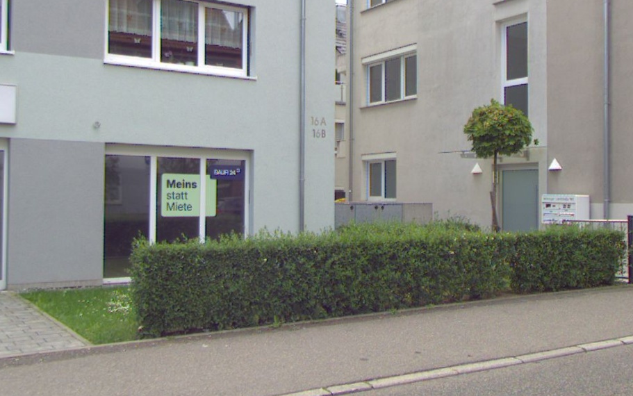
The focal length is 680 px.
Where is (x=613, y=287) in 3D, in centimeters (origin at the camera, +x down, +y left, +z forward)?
(130, -449, 1069)

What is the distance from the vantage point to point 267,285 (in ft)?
26.0

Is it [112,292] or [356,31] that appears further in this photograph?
[356,31]

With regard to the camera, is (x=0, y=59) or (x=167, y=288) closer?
(x=167, y=288)

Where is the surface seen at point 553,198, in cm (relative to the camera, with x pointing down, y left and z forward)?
(0, -477, 1412)

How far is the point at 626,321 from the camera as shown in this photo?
8.54 m

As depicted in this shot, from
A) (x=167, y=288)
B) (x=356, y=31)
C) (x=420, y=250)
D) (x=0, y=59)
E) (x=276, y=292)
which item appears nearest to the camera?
(x=167, y=288)

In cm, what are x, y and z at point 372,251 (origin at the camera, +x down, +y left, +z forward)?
(65, -69, 867)

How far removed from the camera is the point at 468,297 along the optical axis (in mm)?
9490

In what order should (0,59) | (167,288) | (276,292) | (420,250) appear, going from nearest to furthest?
1. (167,288)
2. (276,292)
3. (420,250)
4. (0,59)

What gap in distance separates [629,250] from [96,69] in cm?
1028

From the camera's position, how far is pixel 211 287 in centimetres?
762

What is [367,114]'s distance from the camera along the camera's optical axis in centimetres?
1985

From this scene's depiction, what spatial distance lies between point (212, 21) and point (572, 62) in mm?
7368

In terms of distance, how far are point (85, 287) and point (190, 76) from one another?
13.7 feet

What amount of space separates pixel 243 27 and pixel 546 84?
6.58 metres

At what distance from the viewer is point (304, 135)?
44.8 ft

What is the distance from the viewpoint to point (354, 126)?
66.9ft

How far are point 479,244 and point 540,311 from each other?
4.41 feet

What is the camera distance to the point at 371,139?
1979 cm

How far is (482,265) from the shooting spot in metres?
9.83

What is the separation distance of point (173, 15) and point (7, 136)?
3727 millimetres

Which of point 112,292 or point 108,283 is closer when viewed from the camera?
point 112,292
